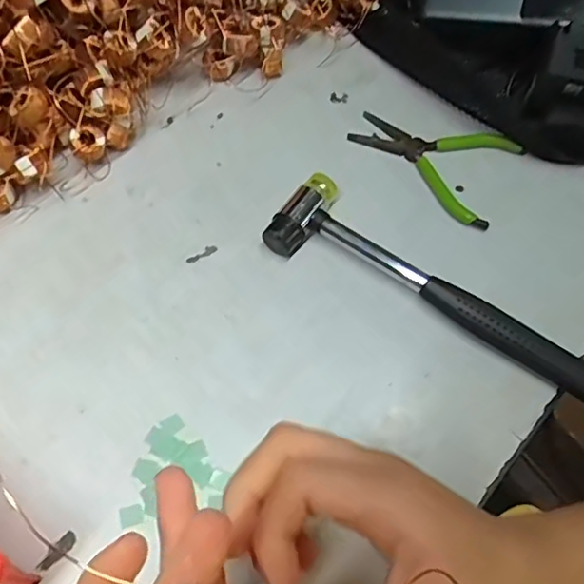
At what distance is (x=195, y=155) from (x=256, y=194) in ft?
0.18

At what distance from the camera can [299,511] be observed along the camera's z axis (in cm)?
19.8

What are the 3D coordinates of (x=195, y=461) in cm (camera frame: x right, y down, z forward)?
(-5.3, 9.4, 31.5)

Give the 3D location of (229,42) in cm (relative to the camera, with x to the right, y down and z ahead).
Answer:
(-4.6, -18.3, 41.7)

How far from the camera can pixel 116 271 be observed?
0.37 meters

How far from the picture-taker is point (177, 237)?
381 mm

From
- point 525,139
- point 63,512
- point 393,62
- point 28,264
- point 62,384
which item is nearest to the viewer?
point 63,512

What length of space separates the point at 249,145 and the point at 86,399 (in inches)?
8.41

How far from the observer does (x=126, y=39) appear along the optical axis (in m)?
0.39

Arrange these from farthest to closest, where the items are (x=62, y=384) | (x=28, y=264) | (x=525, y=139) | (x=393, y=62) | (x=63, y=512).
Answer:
(x=393, y=62) > (x=525, y=139) > (x=28, y=264) > (x=62, y=384) > (x=63, y=512)

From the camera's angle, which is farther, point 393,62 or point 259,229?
point 393,62

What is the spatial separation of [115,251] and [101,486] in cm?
14.8

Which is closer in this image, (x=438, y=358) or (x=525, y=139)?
(x=438, y=358)

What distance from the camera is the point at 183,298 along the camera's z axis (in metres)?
0.36

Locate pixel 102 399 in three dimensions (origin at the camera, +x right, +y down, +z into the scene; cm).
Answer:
(-11.0, 6.2, 33.0)

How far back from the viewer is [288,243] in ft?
1.18

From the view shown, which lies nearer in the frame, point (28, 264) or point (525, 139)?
point (28, 264)

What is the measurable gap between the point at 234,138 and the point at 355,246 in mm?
134

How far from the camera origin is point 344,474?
208 mm

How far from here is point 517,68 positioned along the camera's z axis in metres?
0.40

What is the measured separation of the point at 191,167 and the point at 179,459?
8.14 inches

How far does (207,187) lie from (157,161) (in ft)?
0.14

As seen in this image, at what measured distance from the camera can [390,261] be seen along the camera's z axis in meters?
0.36
